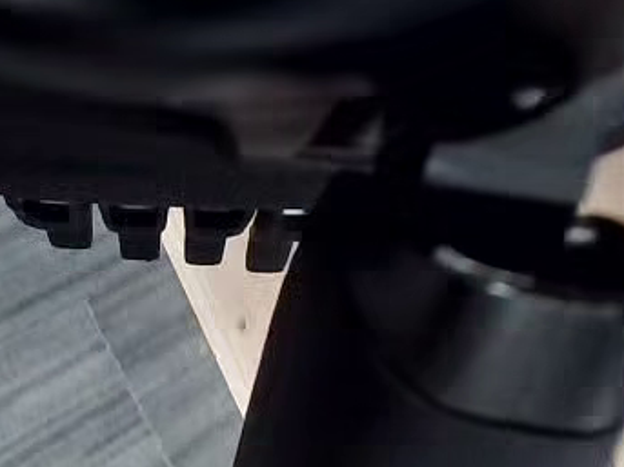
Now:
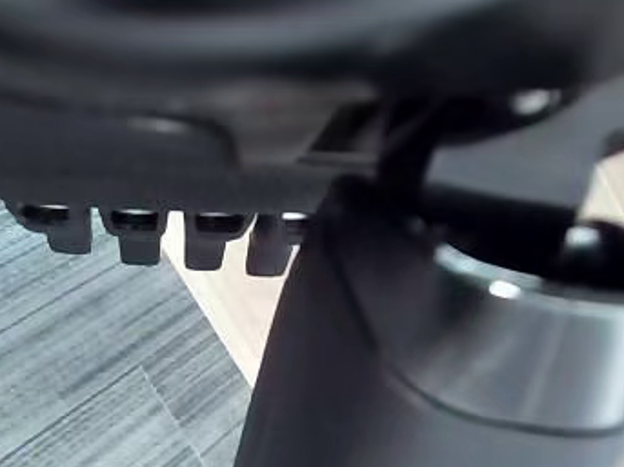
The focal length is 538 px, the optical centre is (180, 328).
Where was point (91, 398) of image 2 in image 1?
[28, 328]
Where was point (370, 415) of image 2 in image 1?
on the gripper
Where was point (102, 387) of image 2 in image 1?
[42, 318]
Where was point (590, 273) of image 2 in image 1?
on the gripper
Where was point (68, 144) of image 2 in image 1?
on the gripper
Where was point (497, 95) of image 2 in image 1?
on the gripper
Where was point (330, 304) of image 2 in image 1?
on the gripper
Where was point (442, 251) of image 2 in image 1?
on the gripper
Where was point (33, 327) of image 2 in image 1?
out of view
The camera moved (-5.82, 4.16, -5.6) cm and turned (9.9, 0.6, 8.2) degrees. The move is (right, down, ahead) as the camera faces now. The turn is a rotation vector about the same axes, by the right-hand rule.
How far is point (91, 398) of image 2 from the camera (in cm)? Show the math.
Same point in image 1: (28, 328)
Lens distortion: small
With the camera's turn undone = (28, 328) rotated by (-9.9, -0.6, -8.2) degrees = (27, 445)
Shift in x = 27 - 91 = -64 px
Pixels from centre = 27 - 180 = -153 px
Depth = (focal length × move right - pixels from centre × move ahead) / shift = (538 × (-5.82) - (-153) × (-5.6)) / (-64) = (-3131.16 - 856.8) / (-64) = -3987.96 / (-64) = 62.3 cm
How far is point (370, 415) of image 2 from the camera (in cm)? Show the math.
Same point in image 1: it moves with the camera, so can't triangulate
Depth by eye ≈ 4.9 cm
